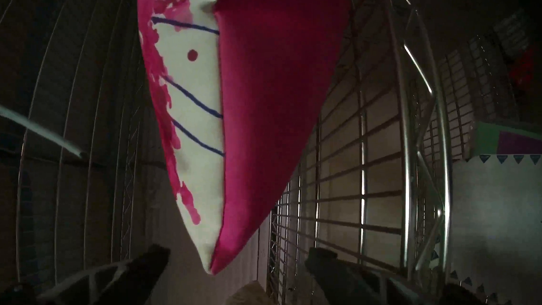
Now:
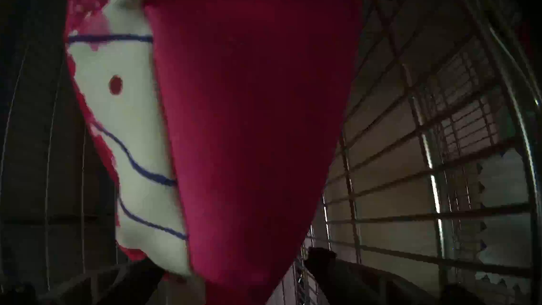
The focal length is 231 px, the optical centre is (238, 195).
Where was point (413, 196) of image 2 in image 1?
[385, 190]
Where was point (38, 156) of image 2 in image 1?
[61, 101]
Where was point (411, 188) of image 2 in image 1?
[384, 183]
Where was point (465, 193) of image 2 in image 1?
[431, 195]
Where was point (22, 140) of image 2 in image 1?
[50, 85]
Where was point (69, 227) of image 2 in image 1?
[78, 169]
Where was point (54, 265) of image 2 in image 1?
[62, 199]
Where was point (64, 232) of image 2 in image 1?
[74, 172]
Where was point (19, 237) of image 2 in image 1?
[37, 168]
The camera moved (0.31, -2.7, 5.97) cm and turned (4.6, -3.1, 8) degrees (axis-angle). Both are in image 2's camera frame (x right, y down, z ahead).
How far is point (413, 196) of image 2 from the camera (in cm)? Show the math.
In image 1: (385, 190)
Lens distortion: too large to triangulate
Depth by eye ≈ 53.2 cm
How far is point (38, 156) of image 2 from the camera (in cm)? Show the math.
In image 1: (61, 101)
Lens distortion: too large to triangulate
Depth by eye ≈ 27.9 cm
